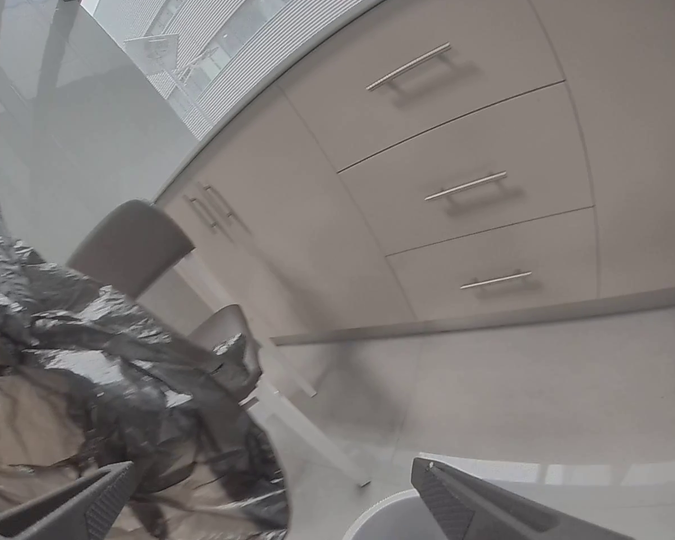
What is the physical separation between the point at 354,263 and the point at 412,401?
39.2 cm

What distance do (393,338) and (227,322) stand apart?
0.572 metres

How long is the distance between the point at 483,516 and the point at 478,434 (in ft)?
2.181

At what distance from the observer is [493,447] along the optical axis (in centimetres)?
53.5

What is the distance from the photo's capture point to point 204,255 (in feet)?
3.083

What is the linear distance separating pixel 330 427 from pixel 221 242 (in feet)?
2.146

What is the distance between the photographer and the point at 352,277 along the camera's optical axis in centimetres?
78.8

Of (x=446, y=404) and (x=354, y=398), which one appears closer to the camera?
(x=446, y=404)

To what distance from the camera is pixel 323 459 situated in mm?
691

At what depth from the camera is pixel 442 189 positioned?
0.569m

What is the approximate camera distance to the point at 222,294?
70.2cm

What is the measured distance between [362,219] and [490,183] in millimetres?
273

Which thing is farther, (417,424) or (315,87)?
(417,424)

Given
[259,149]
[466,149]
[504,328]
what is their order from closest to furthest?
[466,149], [259,149], [504,328]

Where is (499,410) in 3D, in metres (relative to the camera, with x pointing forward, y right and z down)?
(0.598, 0.384, 0.298)

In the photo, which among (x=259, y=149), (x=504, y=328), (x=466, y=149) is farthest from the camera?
(x=504, y=328)

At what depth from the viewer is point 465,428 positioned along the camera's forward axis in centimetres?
60.1

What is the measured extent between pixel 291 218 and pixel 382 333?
50.8 centimetres

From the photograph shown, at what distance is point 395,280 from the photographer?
0.748 meters

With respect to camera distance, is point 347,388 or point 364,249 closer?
point 364,249

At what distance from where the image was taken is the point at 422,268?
0.701m

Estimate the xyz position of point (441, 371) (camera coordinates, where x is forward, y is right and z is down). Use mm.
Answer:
(769, 291, 263)

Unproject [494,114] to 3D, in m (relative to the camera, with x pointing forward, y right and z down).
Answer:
(0.454, 0.266, -0.258)
